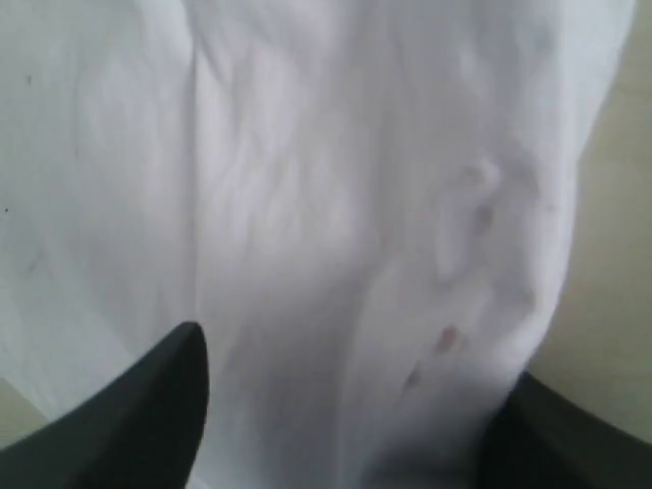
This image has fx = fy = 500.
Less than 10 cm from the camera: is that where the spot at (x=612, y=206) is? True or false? True
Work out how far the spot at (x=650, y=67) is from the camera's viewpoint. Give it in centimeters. It's 7.6 cm away.
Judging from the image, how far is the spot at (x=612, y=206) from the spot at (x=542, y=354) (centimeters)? About 3.0 cm.
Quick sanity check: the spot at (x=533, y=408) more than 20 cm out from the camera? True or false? False
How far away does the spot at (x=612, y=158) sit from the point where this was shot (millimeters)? I'd say 82 mm.
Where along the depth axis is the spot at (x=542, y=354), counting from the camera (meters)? 0.095 m.
